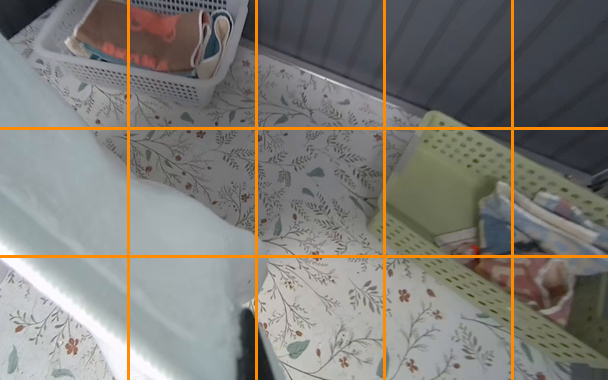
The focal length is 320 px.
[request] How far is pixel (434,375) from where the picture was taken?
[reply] 48.1cm from the camera.
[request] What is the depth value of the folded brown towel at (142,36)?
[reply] Estimated at 56.1cm.
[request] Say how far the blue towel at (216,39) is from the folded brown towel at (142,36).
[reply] Around 16.1cm.
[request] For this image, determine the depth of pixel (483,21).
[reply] Looks like 53.2cm.
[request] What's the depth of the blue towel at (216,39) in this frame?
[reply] The blue towel at (216,39) sits about 55.7cm away.
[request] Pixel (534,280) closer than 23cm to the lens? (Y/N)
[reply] N
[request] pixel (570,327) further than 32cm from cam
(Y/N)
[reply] Y
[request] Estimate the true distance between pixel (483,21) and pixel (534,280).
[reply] That's roughly 35.0cm.
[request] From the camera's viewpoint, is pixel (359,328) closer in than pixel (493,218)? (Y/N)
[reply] Y
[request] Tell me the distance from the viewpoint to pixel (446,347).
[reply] Its depth is about 49.9cm.
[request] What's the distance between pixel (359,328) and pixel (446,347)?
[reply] Looks like 11.3cm.
